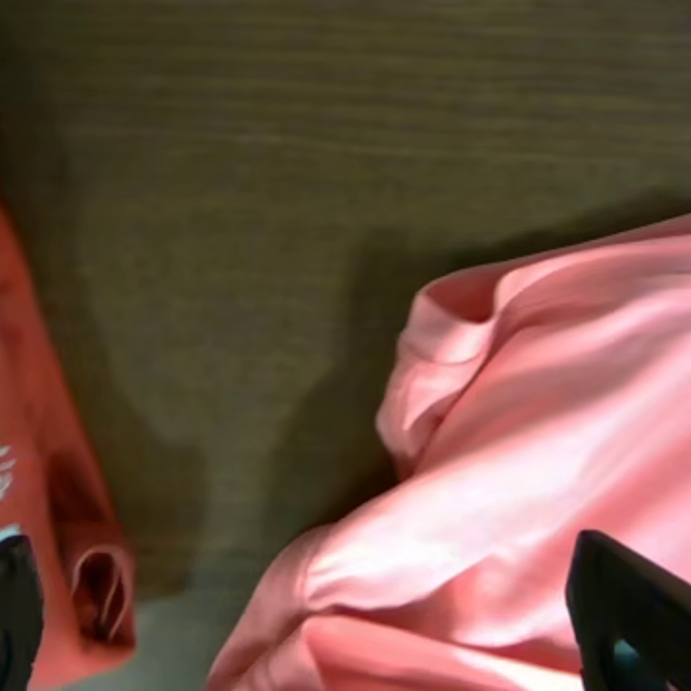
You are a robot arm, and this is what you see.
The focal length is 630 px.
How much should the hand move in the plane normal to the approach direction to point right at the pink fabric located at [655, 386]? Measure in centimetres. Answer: 11.7 cm right and 3.1 cm down.
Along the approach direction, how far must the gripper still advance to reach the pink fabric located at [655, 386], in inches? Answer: About 4.4 in.
